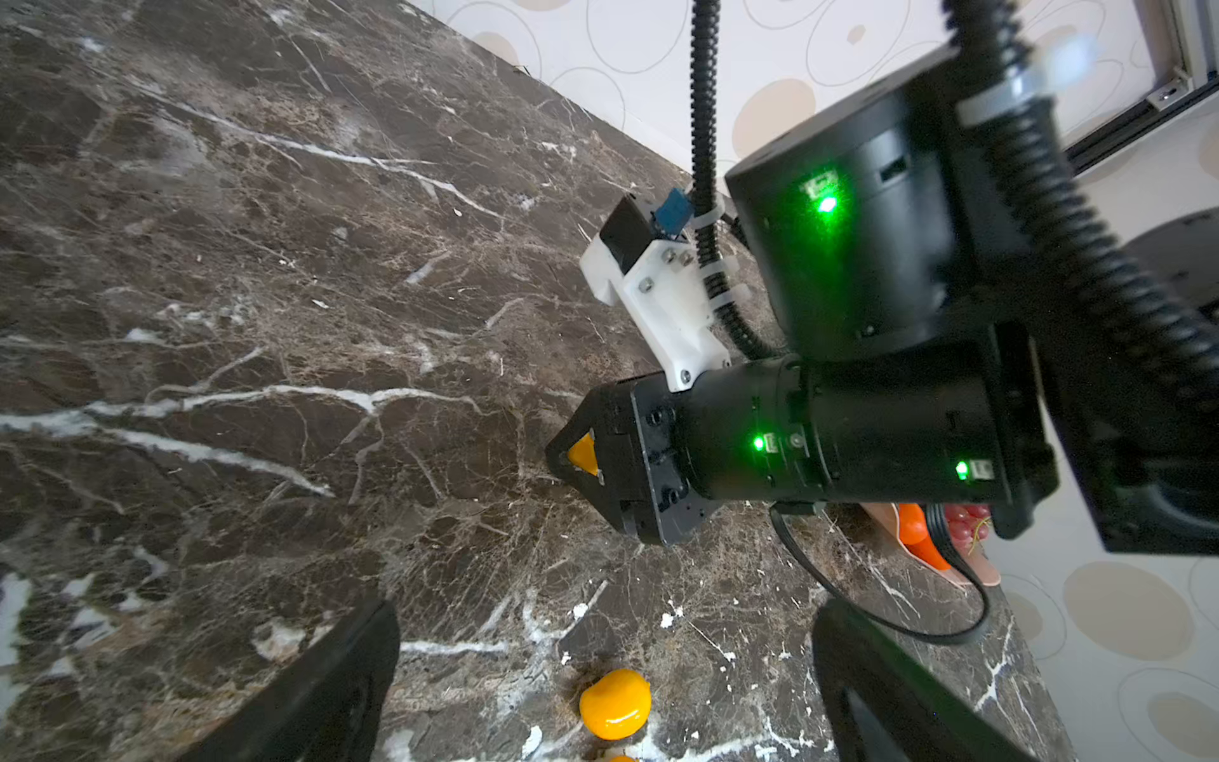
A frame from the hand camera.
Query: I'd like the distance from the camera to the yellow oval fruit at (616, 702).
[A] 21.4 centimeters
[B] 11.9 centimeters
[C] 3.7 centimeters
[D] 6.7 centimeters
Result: [A] 21.4 centimeters
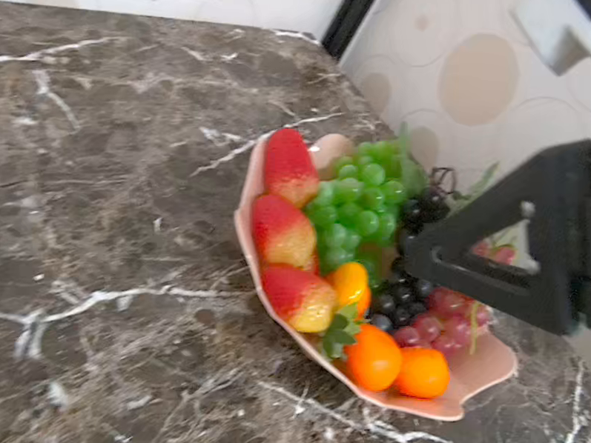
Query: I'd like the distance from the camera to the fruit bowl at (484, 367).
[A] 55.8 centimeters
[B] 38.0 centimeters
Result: [B] 38.0 centimeters
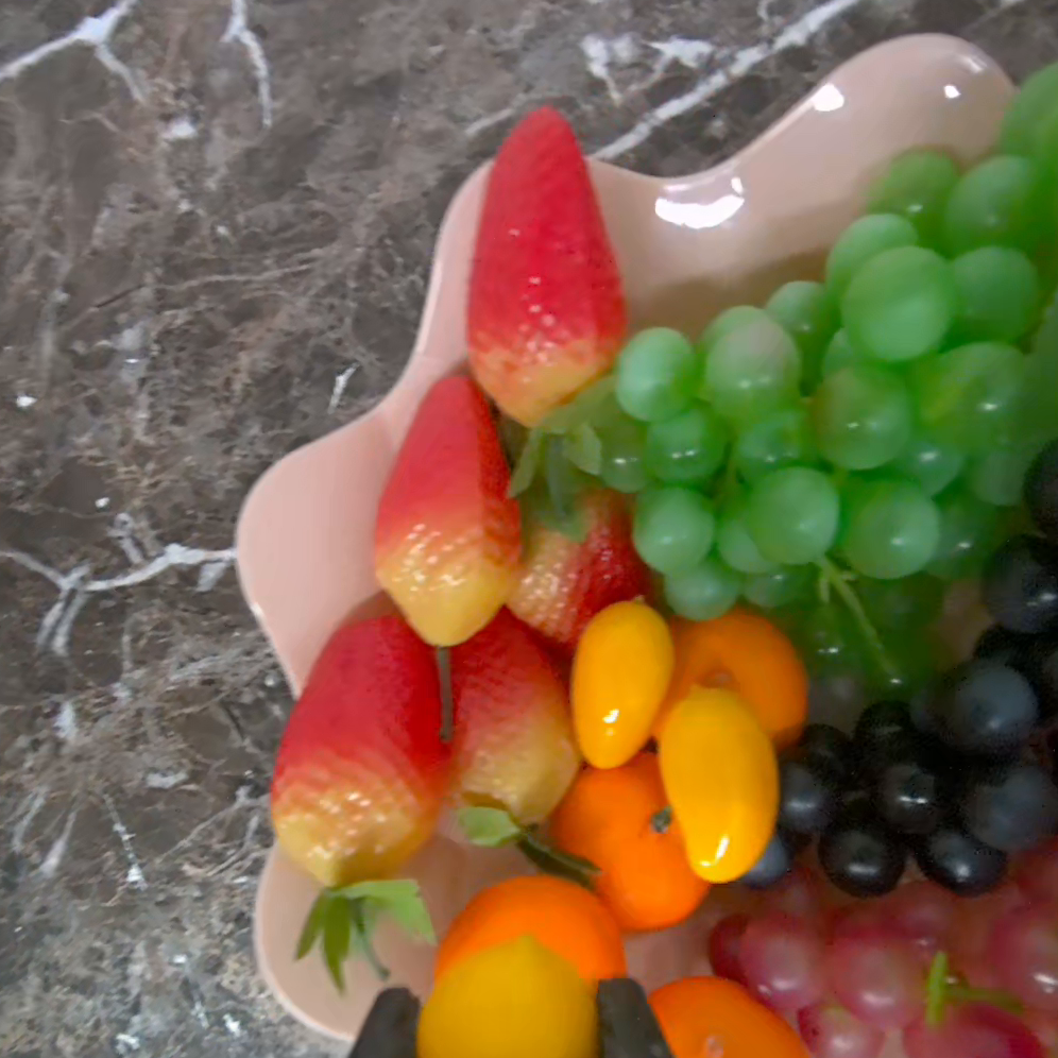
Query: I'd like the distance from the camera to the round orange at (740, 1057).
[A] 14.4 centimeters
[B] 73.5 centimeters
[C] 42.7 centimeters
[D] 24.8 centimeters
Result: [A] 14.4 centimeters
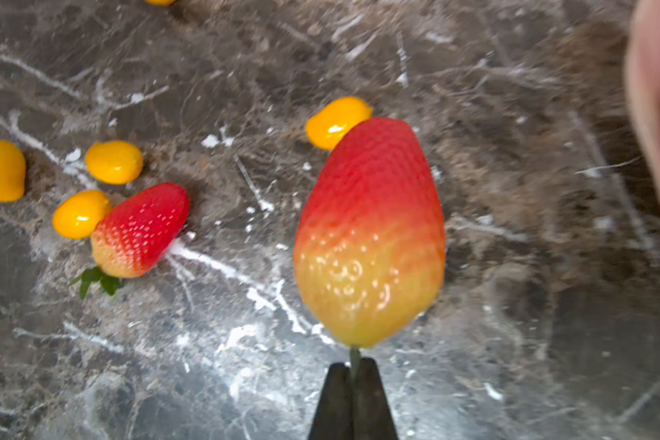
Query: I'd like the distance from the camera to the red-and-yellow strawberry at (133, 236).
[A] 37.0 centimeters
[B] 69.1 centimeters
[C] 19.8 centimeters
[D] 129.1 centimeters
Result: [C] 19.8 centimeters
